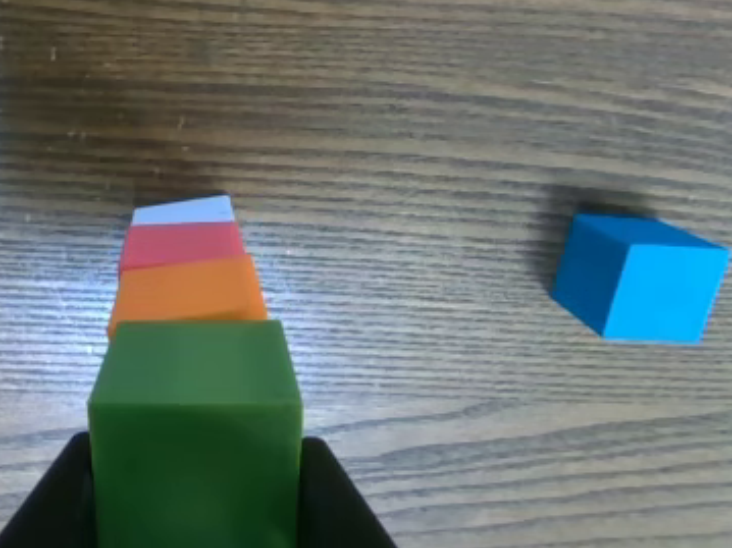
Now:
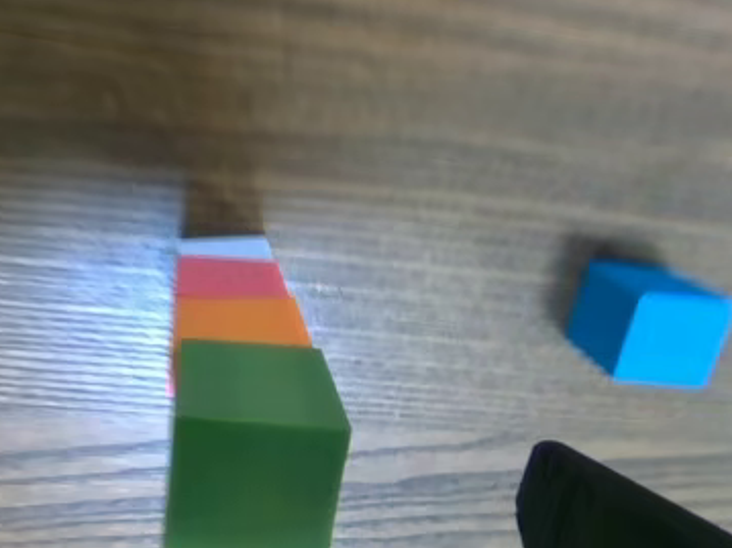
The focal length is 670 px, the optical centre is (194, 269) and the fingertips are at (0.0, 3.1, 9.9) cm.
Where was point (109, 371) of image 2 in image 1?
[69, 350]
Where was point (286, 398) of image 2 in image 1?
[231, 375]
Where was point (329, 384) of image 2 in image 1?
[283, 356]
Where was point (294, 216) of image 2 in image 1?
[260, 176]
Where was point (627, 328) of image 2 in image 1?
[616, 283]
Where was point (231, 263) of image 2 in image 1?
[188, 228]
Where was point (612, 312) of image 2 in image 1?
[600, 267]
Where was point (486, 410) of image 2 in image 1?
[471, 376]
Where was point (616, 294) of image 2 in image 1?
[604, 247]
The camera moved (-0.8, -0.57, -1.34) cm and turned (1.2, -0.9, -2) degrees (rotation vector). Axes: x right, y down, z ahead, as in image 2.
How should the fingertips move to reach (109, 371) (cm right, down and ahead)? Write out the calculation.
In image 1: (69, 350)
Lens distortion: small
With the camera's turn undone = (69, 350) rotated by (-1.2, 0.9, 2) degrees = (77, 360)
Shift in x = 77 - 109 = -32 px
Pixels from centre = 77 - 194 = -117 px
Depth = (focal length * move right - pixels from centre * move ahead) / shift = (670 * (-0.8) - (-117) * (-1.34)) / (-32) = (-536 - 156.78) / (-32) = -692.78 / (-32) = 21.6 cm
Right of the camera = (x - centre x) * depth / focal length = (109 - 194) * 21.6 / 670 = -2.7 cm
Down from the camera = (y - centre y) * depth / focal length = (371 - 269) * 21.6 / 670 = 3.3 cm
From the fingertips = (right, down, depth) - fingertips = (-2.7, 3.3, 21.6) - (0.0, 3.1, 9.9) = (-2.7, 0.2, 11.7) cm
Between the fingers? no
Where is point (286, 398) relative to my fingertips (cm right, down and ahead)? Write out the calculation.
In image 1: (231, 375)
Lens distortion: small
With the camera's turn undone = (231, 375) rotated by (-1.2, 0.9, 2) degrees = (238, 391)
Shift in x = 238 - 286 = -48 px
Pixels from centre = 238 - 194 = 44 px
Depth = (focal length * move right - pixels from centre * move ahead) / shift = (670 * (-0.8) - 44 * (-1.34)) / (-48) = (-536 - (-58.96)) / (-48) = -477.04 / (-48) = 9.9 cm
Right of the camera = (x - centre x) * depth / focal length = (286 - 194) * 9.9 / 670 = 1.4 cm
Down from the camera = (y - centre y) * depth / focal length = (398 - 269) * 9.9 / 670 = 1.9 cm
From the fingertips = (right, down, depth) - fingertips = (1.4, 1.9, 9.9) - (0.0, 3.1, 9.9) = (1.4, -1.2, 0.0) cm
Between the fingers? maybe
